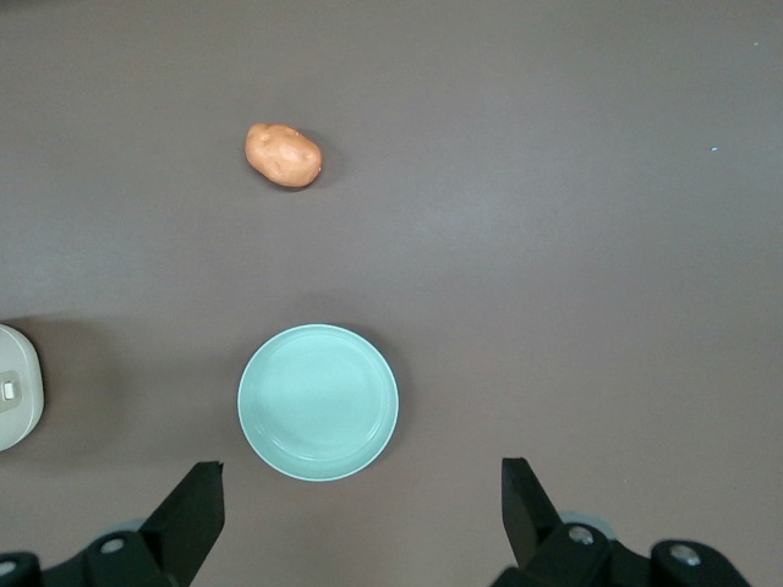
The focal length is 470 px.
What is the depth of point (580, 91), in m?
0.593
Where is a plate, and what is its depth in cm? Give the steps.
Location: (319, 401)
Endpoints: (237, 402), (398, 402)
Apparent size = 398 - 237 = 161 px
Physical size ≈ 19.9 cm
Depth = focal length * physical size / apparent size = 470 * 19.9 / 161 = 58.1 cm
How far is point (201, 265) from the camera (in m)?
0.595
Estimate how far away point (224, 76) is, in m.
0.582
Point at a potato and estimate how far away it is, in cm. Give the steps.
Location: (284, 154)
Endpoints: (248, 130), (315, 178)
Apparent size = sqrt((315 - 248)^2 + (178 - 130)^2) = 82 px
Physical size ≈ 9.2 cm
Depth = focal length * physical size / apparent size = 470 * 9.2 / 82 = 52.7 cm
